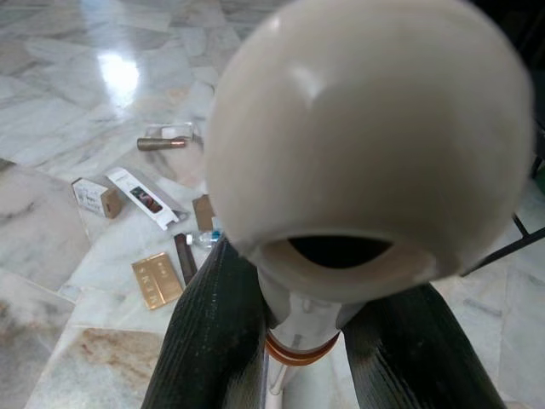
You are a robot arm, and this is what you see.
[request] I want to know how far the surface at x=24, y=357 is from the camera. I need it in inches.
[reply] 27.9in
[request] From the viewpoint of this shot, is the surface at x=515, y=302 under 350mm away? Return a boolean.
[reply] false
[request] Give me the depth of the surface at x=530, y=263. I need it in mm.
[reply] 935mm
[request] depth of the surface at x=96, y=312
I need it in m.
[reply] 0.776m
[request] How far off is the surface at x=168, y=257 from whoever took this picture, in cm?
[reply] 86.9cm
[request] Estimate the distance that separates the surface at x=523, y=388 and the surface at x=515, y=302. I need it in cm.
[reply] 20.9cm
